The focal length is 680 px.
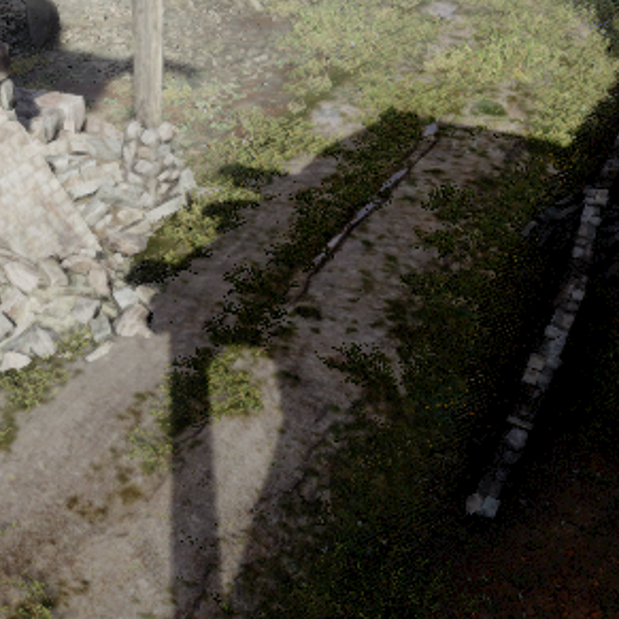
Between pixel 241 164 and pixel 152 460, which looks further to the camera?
pixel 241 164

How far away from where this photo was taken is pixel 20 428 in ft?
22.2

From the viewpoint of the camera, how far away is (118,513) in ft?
20.2

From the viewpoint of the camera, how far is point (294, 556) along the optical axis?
608 centimetres

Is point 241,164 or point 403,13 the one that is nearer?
point 241,164

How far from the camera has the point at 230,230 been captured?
401 inches

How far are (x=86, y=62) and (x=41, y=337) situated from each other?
939 centimetres

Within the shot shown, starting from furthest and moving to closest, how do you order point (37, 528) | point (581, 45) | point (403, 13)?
point (403, 13) > point (581, 45) > point (37, 528)

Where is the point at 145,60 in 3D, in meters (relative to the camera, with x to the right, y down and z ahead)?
(-2.29, -3.28, 9.64)

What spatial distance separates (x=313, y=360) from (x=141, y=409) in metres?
2.14

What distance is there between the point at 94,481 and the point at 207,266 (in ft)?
12.7

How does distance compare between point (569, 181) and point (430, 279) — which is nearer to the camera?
point (430, 279)

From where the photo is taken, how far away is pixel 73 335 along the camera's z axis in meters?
8.08

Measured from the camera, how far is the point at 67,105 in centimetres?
1114

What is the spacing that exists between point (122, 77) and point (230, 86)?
7.68 feet

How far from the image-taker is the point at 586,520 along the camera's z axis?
7.02 meters

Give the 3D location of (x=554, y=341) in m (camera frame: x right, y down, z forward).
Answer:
(2.41, 0.41, 7.73)

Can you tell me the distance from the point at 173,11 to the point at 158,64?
28.9 feet

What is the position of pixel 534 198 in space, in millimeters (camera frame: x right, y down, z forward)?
(3170, -1493, 11506)

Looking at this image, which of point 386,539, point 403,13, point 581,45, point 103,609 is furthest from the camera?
point 403,13

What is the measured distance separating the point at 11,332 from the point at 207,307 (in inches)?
98.2

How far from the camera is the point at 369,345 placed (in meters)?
8.47

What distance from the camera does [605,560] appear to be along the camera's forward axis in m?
6.68
